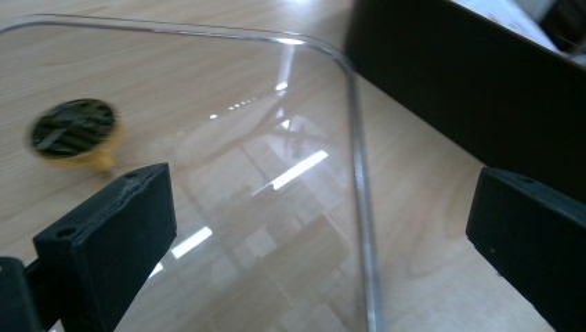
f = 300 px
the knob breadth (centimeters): 3.3
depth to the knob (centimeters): 11.7
